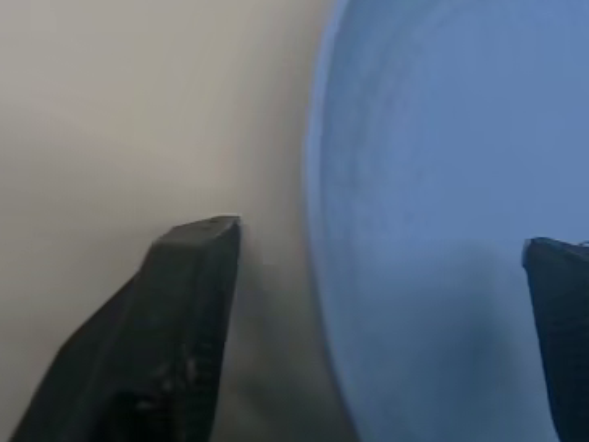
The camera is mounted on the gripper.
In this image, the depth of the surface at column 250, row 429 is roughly 92mm.
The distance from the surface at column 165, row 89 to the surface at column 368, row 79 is 37mm.
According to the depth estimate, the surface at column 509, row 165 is 129mm from the camera.
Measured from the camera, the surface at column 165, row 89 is 111mm away.
